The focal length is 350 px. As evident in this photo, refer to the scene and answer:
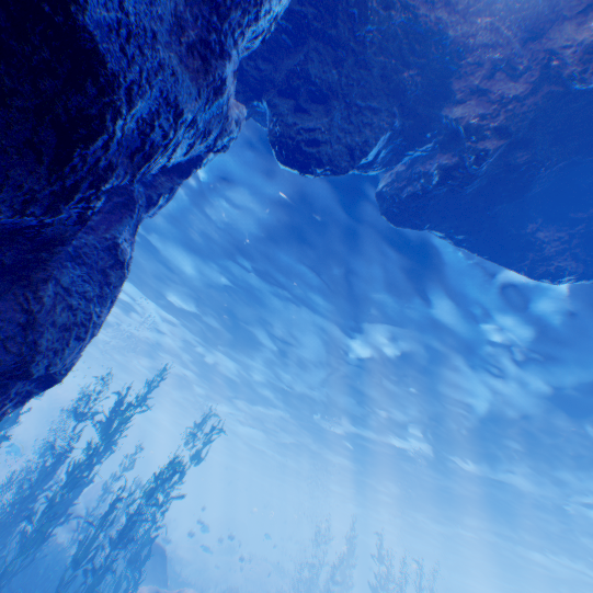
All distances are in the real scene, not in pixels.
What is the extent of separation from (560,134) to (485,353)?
8799 millimetres

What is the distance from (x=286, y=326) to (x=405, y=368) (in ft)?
18.5

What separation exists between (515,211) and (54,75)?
8.25 meters

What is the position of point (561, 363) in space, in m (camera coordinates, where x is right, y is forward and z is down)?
(8.63, 11.98, 2.20)

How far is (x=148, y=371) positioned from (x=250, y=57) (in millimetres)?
32675

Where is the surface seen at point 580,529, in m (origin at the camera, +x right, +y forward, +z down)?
(17.34, 22.42, 14.37)

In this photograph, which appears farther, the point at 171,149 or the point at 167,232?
the point at 167,232

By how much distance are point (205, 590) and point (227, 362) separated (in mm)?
14319

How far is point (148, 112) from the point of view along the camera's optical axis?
9.49ft

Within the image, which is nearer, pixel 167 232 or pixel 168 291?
pixel 167 232

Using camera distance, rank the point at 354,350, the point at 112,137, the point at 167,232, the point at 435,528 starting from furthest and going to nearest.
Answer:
1. the point at 435,528
2. the point at 354,350
3. the point at 167,232
4. the point at 112,137

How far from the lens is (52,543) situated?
13.6 m

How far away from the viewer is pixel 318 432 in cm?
2755

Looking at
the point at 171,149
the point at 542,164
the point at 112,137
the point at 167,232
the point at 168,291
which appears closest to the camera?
the point at 112,137

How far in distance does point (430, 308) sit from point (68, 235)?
37.3ft

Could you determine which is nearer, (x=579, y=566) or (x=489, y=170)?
(x=489, y=170)

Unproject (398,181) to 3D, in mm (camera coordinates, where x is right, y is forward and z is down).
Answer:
(2102, 7504, -2400)

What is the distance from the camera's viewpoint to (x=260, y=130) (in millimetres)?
9386

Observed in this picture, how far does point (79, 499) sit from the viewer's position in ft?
91.2

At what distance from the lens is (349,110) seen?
6040mm

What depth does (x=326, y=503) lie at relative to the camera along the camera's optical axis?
5294cm

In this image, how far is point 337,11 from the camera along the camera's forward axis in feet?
16.8

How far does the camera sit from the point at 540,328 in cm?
1115
